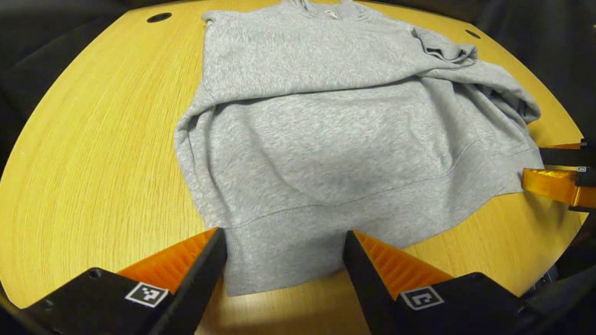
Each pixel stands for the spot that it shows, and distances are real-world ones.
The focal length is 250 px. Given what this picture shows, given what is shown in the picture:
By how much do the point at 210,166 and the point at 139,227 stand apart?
0.076 metres

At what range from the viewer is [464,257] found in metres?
0.151

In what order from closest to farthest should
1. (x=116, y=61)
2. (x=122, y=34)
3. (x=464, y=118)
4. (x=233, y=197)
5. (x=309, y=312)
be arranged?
(x=309, y=312)
(x=233, y=197)
(x=464, y=118)
(x=116, y=61)
(x=122, y=34)

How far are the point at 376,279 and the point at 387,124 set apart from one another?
164 mm

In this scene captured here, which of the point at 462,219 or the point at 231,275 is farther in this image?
the point at 462,219

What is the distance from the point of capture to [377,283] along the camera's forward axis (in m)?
0.093

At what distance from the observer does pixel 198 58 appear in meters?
0.252

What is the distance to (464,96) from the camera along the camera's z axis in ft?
0.823

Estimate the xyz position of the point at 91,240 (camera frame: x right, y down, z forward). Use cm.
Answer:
(-15.3, 7.0, 12.7)

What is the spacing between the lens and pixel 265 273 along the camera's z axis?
5.43 inches

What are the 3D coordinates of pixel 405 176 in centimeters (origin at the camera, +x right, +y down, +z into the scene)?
(8.7, 1.0, 18.3)

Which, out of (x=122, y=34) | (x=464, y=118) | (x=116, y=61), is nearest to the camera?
(x=464, y=118)

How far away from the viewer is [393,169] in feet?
0.615

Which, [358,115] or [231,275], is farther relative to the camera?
[358,115]

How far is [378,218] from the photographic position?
0.163m

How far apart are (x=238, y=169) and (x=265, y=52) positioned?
157 mm

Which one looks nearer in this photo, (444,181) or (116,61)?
(444,181)

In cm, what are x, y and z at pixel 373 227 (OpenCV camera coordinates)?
(5.2, 4.8, 16.0)

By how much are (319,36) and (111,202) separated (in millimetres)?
313

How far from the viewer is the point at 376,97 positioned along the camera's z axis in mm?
236

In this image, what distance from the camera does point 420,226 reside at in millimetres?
162

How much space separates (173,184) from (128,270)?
91 mm

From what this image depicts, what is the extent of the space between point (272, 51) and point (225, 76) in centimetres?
7.0
